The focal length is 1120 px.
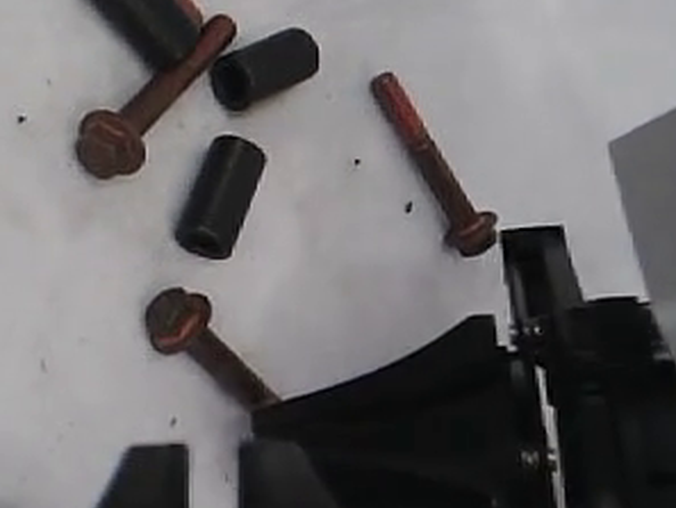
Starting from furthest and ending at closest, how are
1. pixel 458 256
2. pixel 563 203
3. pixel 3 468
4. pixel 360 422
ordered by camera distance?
pixel 563 203, pixel 458 256, pixel 360 422, pixel 3 468

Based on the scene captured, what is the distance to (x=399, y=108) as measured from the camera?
39.4cm

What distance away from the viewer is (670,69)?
0.56 meters

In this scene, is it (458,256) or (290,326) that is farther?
(458,256)

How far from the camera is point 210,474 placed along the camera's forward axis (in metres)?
0.32

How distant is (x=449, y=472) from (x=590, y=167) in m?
0.24

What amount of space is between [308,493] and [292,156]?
0.872ft

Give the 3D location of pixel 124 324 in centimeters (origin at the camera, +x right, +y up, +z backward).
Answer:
(-5.9, -2.0, -30.6)

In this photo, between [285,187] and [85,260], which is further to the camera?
[285,187]

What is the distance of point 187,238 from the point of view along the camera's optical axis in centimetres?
32.0

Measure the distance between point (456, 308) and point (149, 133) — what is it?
14.7cm

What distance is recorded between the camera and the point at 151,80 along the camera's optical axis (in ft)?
1.03

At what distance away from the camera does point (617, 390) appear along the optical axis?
10.95 inches

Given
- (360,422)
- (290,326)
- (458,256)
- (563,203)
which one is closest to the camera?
(360,422)

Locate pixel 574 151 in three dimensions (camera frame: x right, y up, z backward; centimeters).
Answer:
(9.8, 4.3, -48.8)

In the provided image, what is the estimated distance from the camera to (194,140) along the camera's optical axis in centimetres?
33.3

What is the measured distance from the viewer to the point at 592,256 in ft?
1.60

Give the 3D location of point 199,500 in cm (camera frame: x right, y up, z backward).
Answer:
(-4.0, -7.0, -32.0)

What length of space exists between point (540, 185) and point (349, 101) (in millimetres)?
112

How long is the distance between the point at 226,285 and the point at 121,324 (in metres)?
0.04

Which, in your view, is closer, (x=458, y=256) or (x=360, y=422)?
(x=360, y=422)

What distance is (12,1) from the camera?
290 millimetres

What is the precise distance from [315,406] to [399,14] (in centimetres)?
16.3
